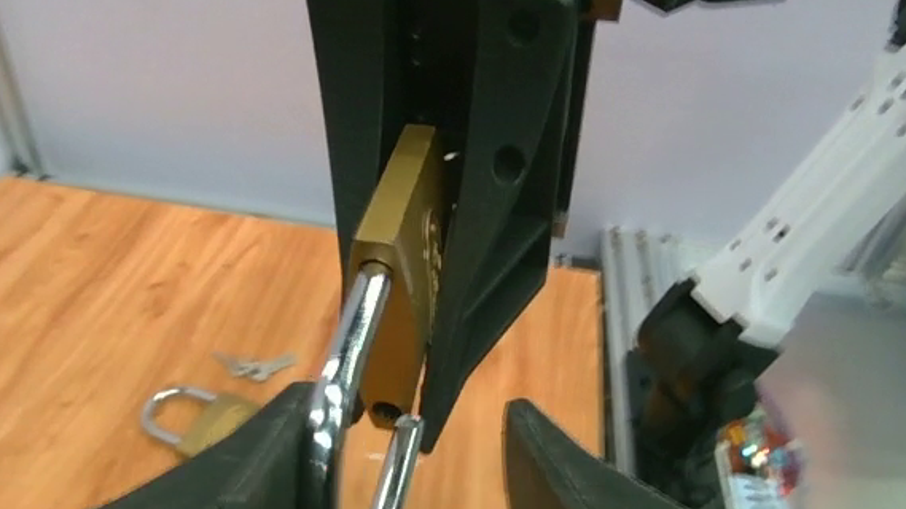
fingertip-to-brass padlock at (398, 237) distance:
3.7 cm
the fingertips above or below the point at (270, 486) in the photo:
above
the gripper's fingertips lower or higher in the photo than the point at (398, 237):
lower
